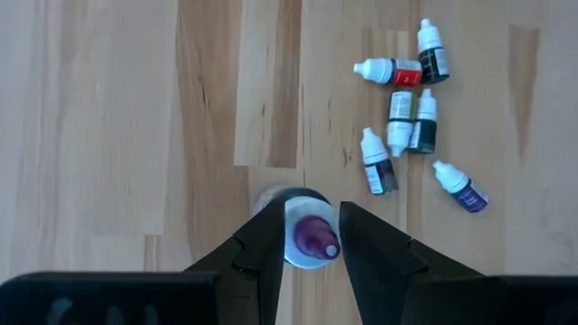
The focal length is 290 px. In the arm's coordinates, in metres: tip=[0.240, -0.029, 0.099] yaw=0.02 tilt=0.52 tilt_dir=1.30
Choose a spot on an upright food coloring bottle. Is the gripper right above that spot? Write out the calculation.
Upright food coloring bottle: at (311, 239)
Spot straight below the gripper: (318, 216)
Gap right in the image ≈ -0.003 m
Gap up in the image ≈ -0.008 m
Image right, in the arm's axes = (cos(yaw), sin(yaw)) = (cos(0.02), sin(0.02)) = (1.000, 0.020)
Image up, in the arm's axes = (-sin(yaw), cos(yaw)) = (-0.020, 1.000)
Move = gap right * image right + gap up * image up = -0.003 * (1.000, 0.020) + (-0.008) * (-0.020, 1.000) = (-0.003, -0.008) m
Goal = tip + move = (0.240, -0.029) + (-0.003, -0.008) = (0.237, -0.037) m
Distance to move = sqrt((-0.003)^2 + (-0.008)^2) = 0.009 m
Lined up (within 0.02 m)? 0.009 < 0.02, so yes
